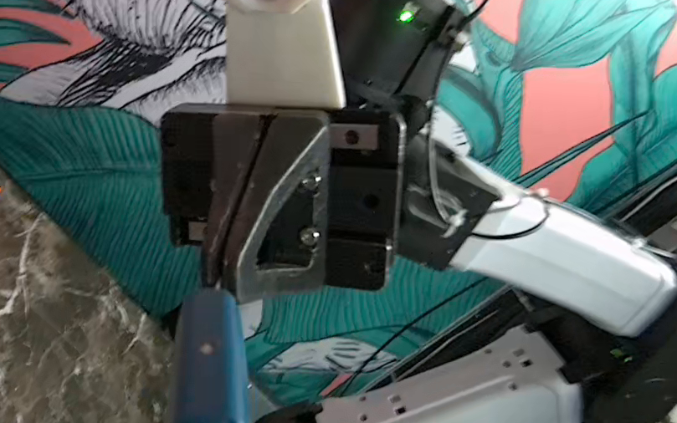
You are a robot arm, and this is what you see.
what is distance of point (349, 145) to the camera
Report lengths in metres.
0.240 metres
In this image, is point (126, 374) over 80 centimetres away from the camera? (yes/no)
no
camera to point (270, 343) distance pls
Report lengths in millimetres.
828 millimetres
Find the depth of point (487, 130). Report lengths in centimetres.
76.1 centimetres
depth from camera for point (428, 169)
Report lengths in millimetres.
336 millimetres
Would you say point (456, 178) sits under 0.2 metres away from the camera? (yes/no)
no
